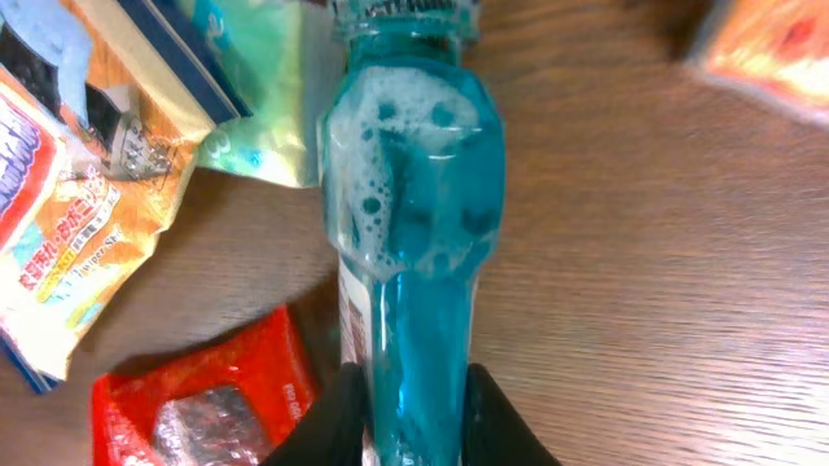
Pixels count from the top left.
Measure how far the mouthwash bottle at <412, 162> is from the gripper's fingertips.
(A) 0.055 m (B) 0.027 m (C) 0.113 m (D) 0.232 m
A
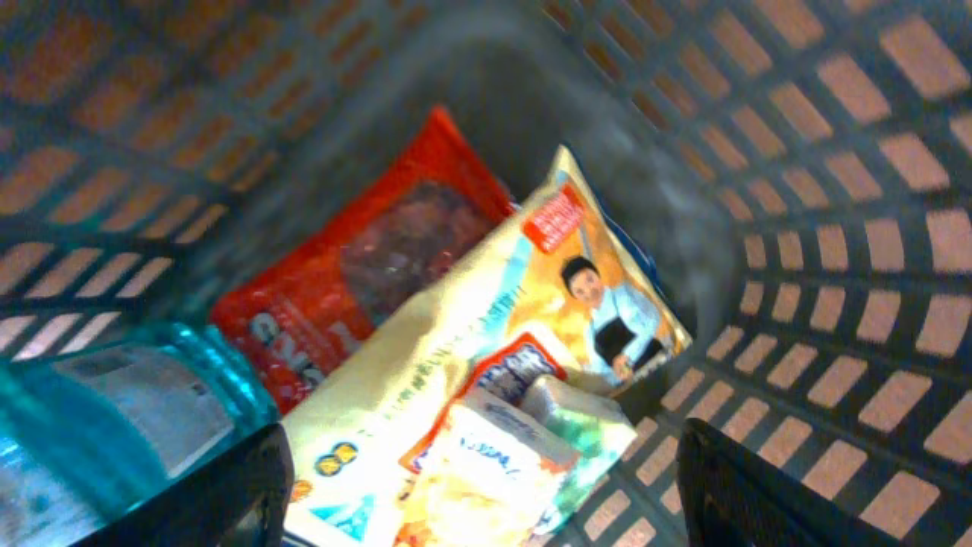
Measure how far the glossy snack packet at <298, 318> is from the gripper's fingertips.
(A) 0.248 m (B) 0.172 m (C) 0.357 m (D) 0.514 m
B
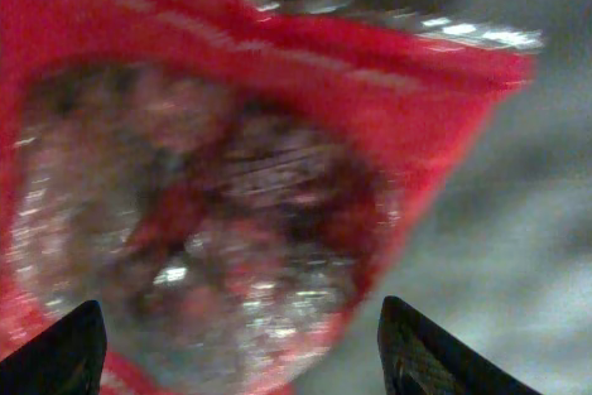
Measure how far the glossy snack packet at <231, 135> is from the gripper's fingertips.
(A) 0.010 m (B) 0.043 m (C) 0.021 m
B
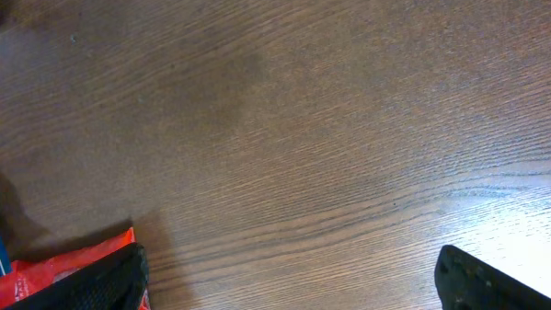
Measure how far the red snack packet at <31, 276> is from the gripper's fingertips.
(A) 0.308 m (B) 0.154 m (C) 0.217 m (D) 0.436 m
A
